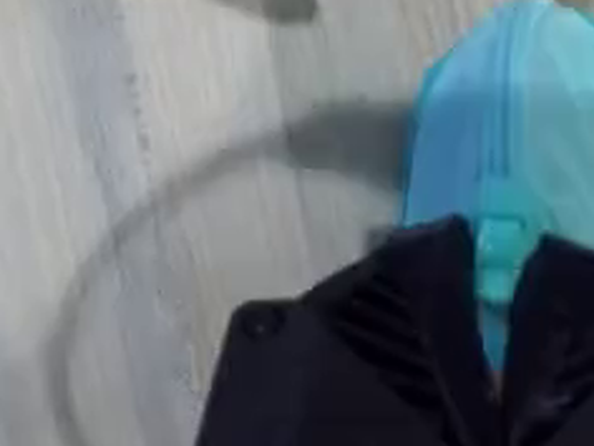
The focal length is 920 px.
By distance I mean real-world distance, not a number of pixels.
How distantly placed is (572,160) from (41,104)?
7.21 inches

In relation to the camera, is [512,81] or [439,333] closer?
[439,333]

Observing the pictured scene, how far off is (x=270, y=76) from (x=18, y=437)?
151 mm

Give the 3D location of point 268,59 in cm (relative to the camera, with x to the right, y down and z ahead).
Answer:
(-0.9, -5.5, 31.4)

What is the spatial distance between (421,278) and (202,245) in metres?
0.169

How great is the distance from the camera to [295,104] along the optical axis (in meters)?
0.314

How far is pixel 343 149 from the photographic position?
313mm

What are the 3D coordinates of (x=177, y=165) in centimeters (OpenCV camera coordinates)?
(-3.9, -2.0, 32.3)

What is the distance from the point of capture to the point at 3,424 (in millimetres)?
343

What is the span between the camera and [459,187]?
0.222m

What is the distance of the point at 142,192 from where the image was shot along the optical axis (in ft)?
1.068

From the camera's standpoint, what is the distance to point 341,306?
0.159 m

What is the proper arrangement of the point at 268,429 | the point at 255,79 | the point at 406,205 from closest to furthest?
the point at 268,429
the point at 406,205
the point at 255,79

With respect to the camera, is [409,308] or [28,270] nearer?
[409,308]

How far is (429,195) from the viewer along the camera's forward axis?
0.804ft

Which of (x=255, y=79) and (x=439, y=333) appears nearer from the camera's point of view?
(x=439, y=333)

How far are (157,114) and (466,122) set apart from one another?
0.125m

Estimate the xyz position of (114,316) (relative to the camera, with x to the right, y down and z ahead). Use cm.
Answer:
(-6.0, 3.1, 33.2)

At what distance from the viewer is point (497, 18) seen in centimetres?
25.1

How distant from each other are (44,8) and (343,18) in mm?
98

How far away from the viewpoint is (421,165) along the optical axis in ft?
0.868

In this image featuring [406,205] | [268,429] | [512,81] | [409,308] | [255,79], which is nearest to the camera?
[268,429]

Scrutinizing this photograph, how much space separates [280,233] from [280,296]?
0.072 ft
